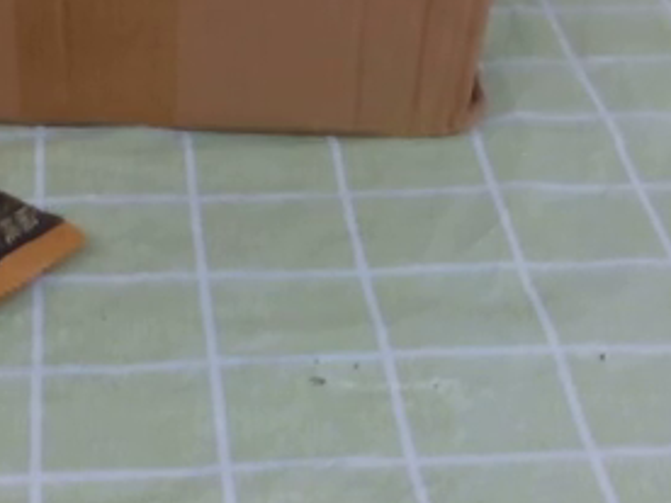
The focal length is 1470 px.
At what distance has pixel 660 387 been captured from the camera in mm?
411

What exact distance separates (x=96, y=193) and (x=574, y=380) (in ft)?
0.531

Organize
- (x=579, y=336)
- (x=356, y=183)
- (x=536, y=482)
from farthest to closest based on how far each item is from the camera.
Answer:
(x=356, y=183), (x=579, y=336), (x=536, y=482)

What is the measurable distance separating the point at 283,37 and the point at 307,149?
40mm

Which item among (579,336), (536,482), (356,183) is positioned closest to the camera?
(536,482)

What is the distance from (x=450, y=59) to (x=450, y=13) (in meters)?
0.017

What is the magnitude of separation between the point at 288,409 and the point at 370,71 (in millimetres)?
138

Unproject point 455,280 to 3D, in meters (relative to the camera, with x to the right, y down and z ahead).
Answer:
(0.036, 0.009, 0.443)

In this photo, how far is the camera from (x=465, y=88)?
49.0 cm

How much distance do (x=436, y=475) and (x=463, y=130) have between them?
0.540ft

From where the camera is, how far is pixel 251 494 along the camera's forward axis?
0.365 m

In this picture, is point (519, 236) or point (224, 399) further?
point (519, 236)

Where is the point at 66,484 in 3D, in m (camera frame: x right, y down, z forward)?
(-0.067, 0.058, 0.364)

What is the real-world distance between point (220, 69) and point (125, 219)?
0.202ft

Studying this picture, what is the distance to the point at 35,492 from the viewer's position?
361 millimetres

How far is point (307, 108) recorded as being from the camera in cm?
49.2

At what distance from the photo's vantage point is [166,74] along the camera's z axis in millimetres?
481

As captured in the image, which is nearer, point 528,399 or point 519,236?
point 528,399

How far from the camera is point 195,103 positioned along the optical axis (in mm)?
490

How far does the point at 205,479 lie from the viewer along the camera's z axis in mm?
369

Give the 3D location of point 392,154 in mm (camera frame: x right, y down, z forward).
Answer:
(19, -32, 496)

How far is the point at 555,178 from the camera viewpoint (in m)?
0.491

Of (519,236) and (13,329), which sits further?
(519,236)
